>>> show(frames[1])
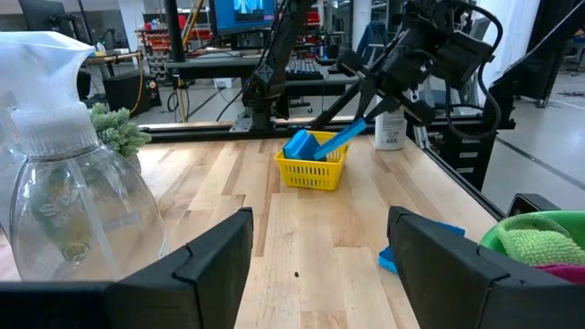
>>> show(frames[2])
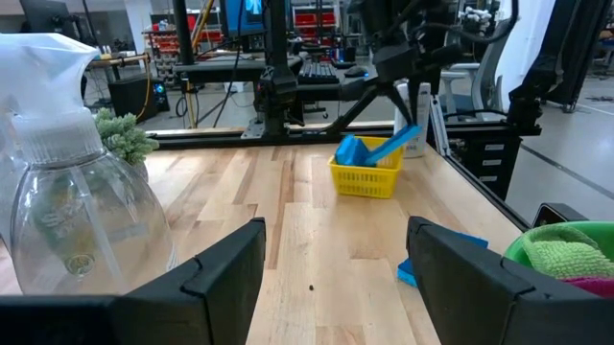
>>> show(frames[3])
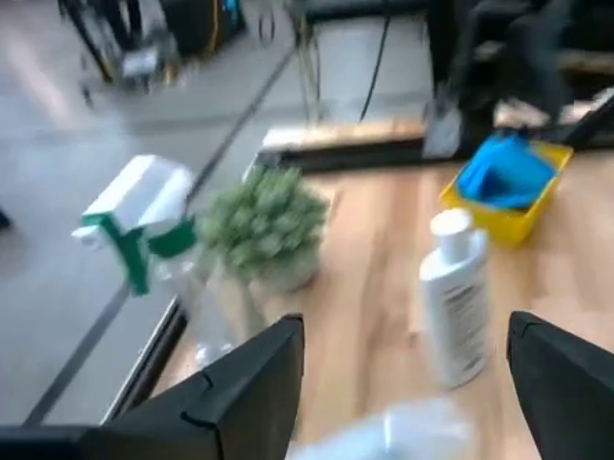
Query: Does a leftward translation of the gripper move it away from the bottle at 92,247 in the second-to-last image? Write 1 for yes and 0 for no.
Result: 0
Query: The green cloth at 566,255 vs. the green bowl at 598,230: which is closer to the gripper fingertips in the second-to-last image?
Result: green cloth
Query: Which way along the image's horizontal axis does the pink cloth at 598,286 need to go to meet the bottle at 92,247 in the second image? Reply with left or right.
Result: left
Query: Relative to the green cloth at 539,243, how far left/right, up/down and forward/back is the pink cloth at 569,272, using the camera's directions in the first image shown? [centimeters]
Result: 0.5 to the right; 1.1 down; 1.1 back
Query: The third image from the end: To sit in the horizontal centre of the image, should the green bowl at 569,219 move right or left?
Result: left
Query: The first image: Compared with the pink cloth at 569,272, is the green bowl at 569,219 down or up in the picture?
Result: up
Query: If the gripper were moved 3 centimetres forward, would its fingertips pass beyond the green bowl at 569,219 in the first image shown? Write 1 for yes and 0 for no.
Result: 0
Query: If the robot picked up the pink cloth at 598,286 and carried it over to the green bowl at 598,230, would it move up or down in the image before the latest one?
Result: up
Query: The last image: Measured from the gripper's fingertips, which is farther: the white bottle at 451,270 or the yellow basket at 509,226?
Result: yellow basket
